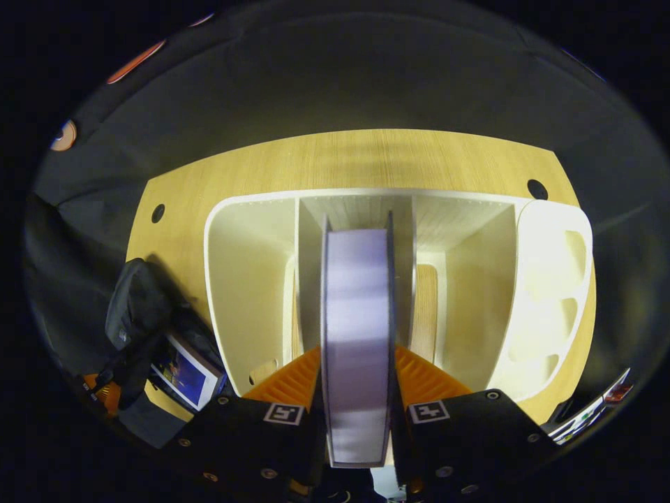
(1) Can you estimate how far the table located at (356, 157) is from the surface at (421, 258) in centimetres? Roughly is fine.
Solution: roughly 21 centimeters
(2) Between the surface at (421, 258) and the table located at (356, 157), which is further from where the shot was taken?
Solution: the table located at (356, 157)
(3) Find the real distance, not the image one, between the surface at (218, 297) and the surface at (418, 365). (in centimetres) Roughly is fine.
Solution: roughly 17 centimeters
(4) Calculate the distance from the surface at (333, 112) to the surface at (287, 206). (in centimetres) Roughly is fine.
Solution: roughly 25 centimeters
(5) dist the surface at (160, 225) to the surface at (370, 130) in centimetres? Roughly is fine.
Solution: roughly 52 centimeters
